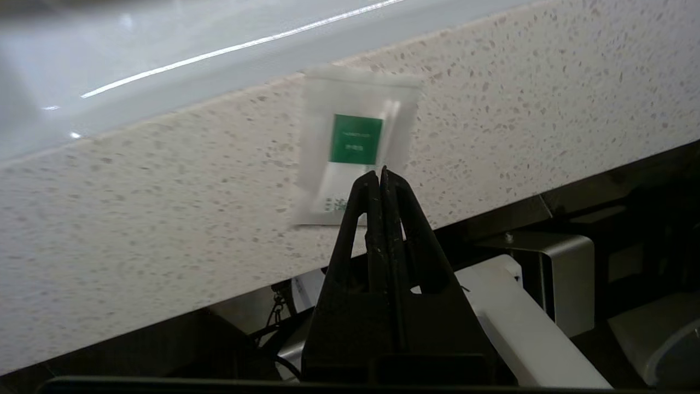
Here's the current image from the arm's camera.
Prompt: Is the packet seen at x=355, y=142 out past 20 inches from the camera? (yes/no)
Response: No

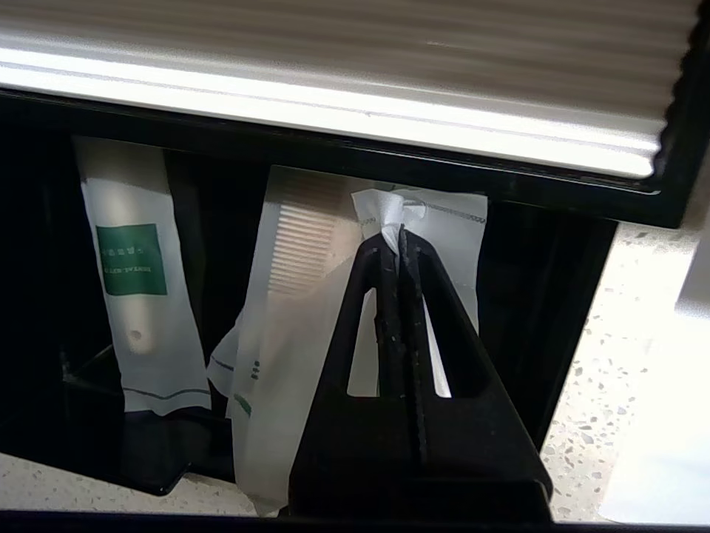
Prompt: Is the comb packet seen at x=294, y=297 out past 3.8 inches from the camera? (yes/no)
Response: Yes

